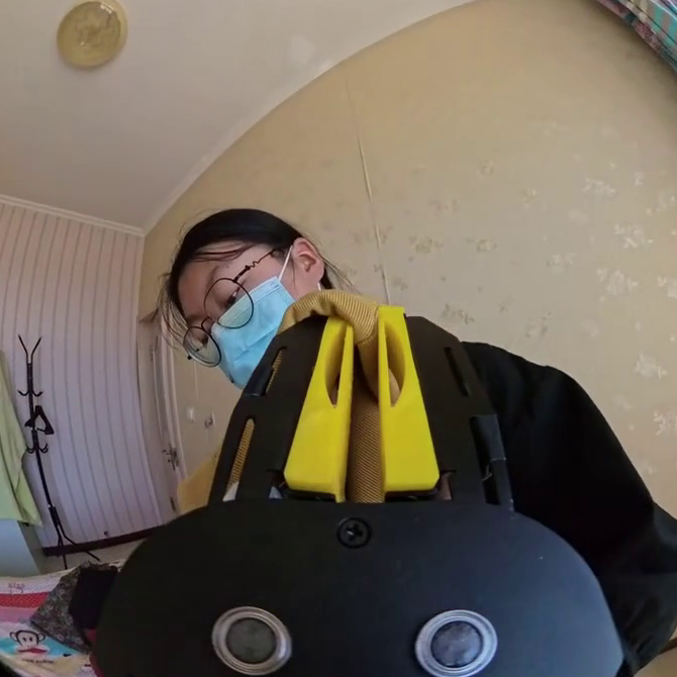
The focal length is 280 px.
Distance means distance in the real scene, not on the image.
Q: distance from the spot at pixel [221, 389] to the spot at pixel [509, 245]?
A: Approximately 147.8 centimeters.
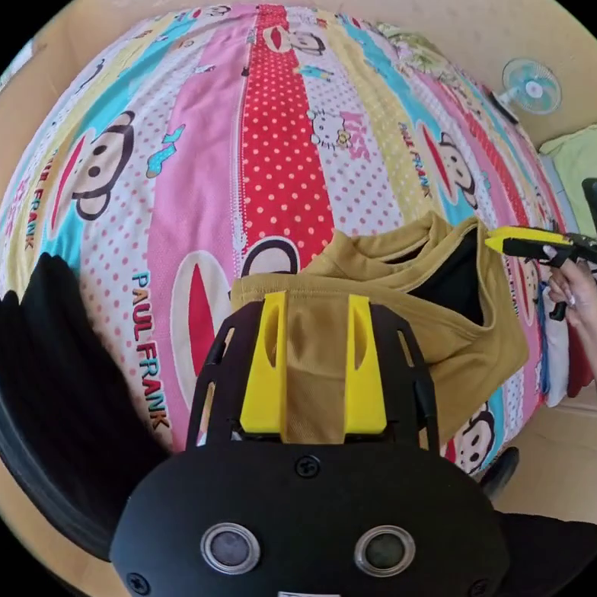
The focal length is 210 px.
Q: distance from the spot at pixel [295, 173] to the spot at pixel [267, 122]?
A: Approximately 10.0 centimeters.
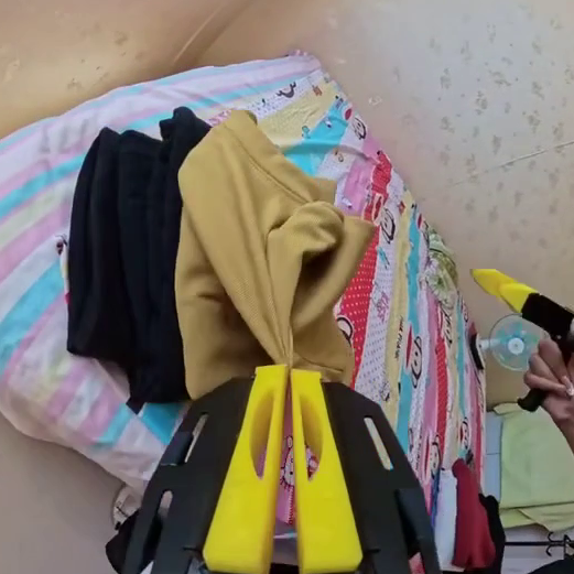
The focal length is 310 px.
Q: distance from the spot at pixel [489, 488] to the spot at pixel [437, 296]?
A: Approximately 173.1 centimeters.
